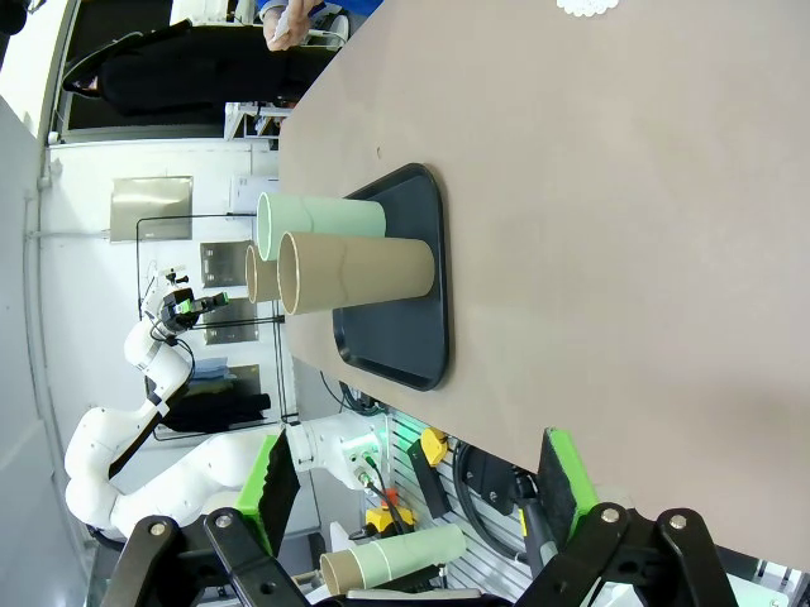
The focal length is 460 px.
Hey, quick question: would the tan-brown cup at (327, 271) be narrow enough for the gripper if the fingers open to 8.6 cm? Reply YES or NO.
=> YES
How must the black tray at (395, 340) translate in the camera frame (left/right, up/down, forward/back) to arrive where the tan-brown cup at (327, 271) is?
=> left: 6.0 cm, up: 7.5 cm, back: 16.4 cm
